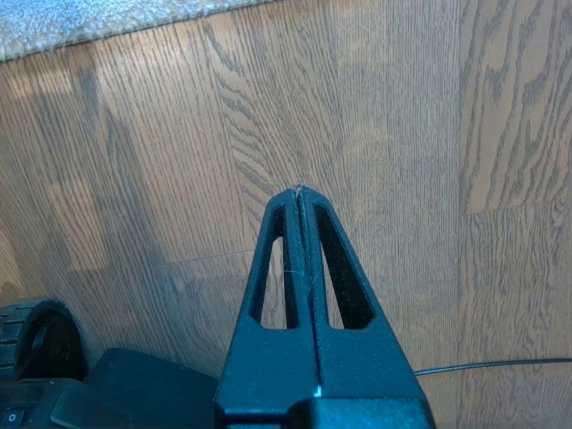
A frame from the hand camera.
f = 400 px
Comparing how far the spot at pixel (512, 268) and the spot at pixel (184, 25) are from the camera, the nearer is the spot at pixel (184, 25).
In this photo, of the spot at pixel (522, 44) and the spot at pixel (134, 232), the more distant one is the spot at pixel (134, 232).
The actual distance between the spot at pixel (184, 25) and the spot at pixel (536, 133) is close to 394mm.
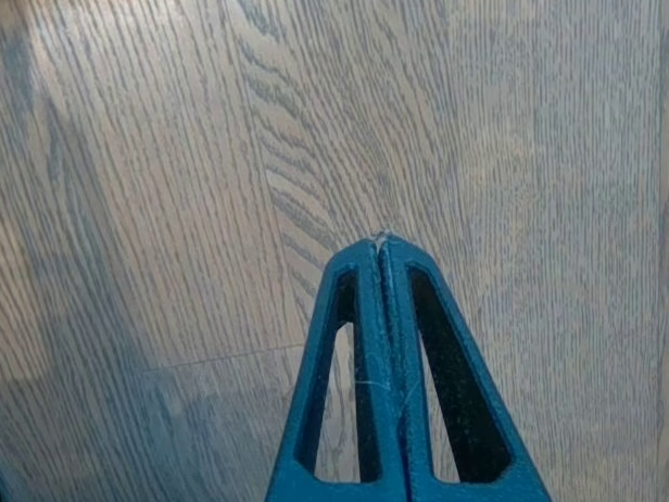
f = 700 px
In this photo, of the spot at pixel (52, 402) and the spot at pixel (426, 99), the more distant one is the spot at pixel (52, 402).
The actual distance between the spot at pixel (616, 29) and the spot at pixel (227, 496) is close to 436mm.
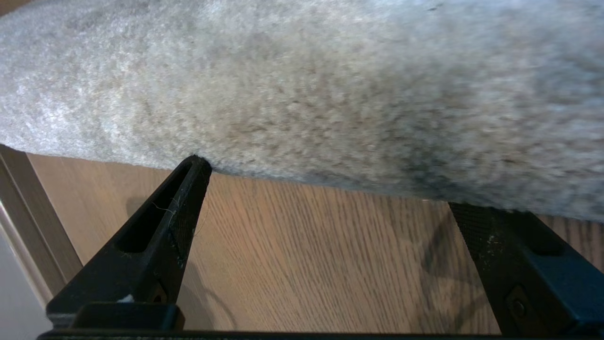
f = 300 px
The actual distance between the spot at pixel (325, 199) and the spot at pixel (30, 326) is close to 610mm.
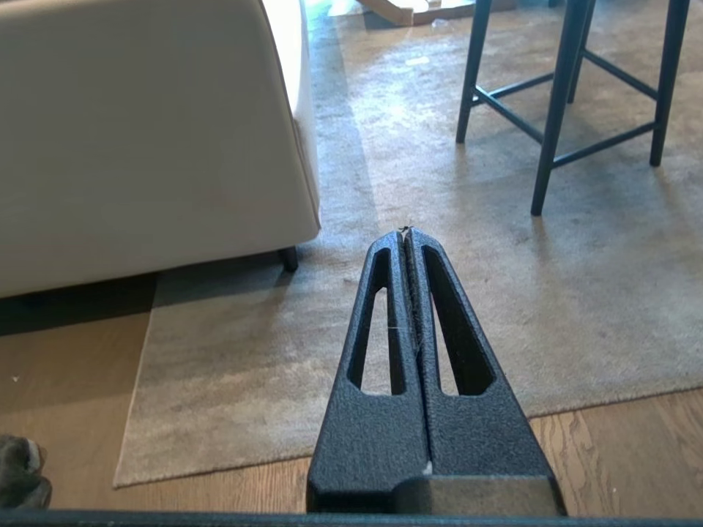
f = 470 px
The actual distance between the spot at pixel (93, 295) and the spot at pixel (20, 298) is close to 200mm.
